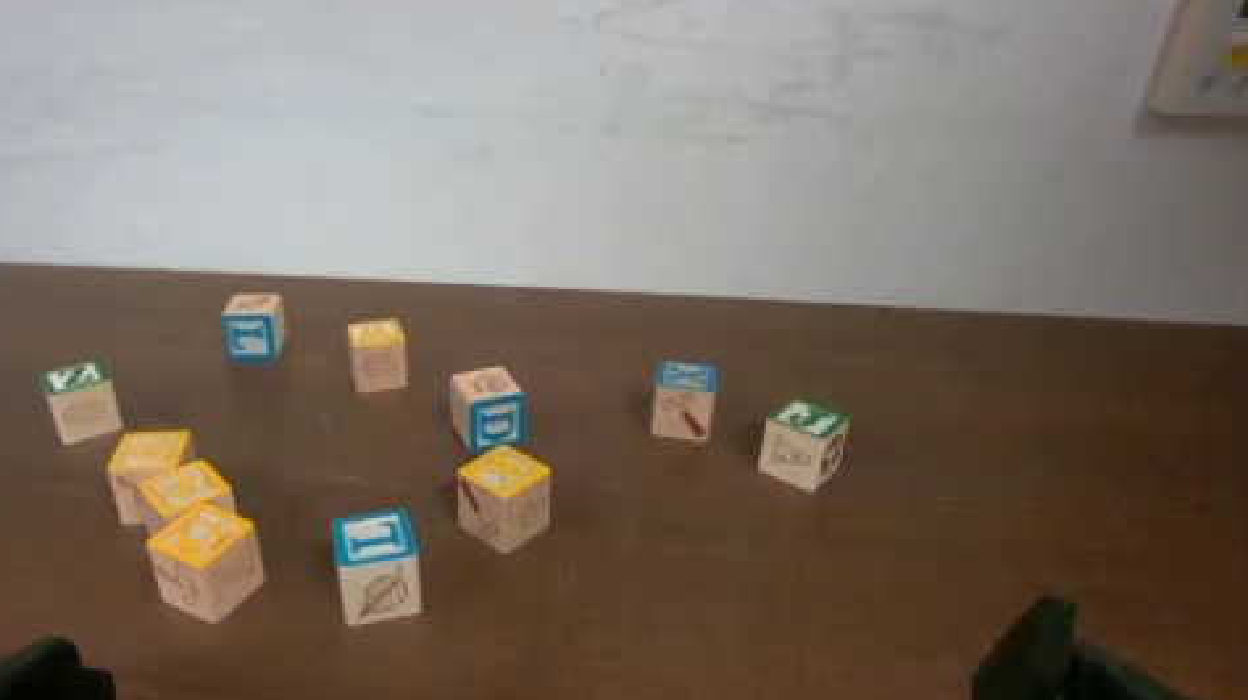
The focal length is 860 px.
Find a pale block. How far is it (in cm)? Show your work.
Location: (501, 477)
Edges: (505, 448), (505, 551)
Apparent size = 551 - 448 = 103 px
Physical size ≈ 4.4 cm
Distance from the camera = focal length · physical size / apparent size = 860 · 4.4 / 103 = 36.7 cm
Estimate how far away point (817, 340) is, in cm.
55.6
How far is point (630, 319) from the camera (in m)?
0.58
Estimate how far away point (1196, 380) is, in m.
0.51
